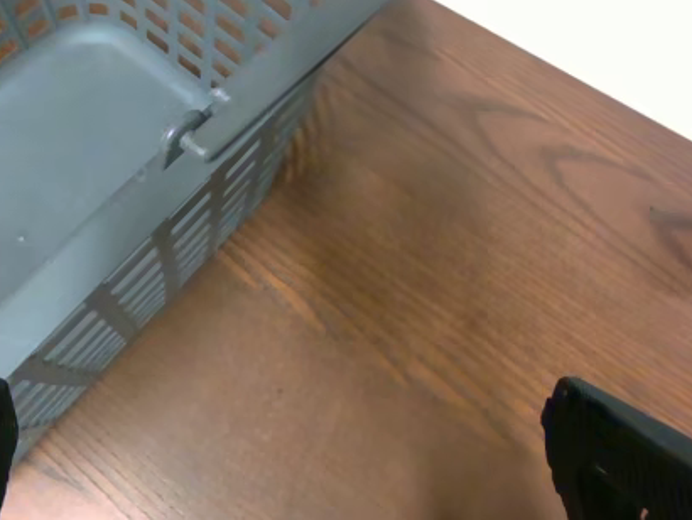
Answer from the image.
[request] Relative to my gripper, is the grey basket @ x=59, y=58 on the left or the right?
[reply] left
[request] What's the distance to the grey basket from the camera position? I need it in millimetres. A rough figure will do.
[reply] 462 mm
